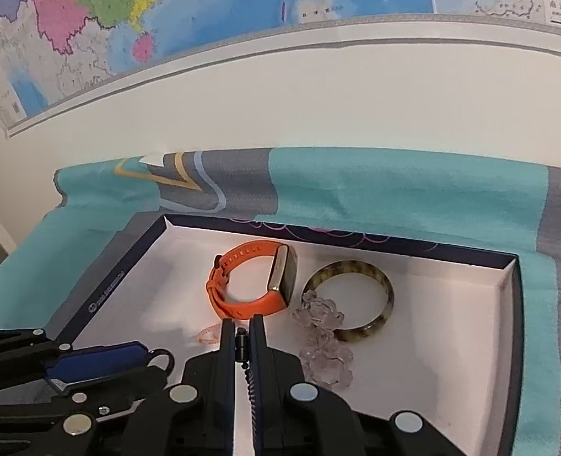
The straight-line distance between the surface at [504, 133] and the surface at [159, 295] is 12 in.
Taking the surface at [294, 78] as the reference, the surface at [270, 198] is farther away by 3 in.
From where the picture was taken, the surface at [478, 60] is about 8 in away.
The range from the camera to the surface at [310, 398] is 3 in.
Comparing the surface at [361, 308] with the surface at [159, 295], the nearer to the camera is the surface at [361, 308].
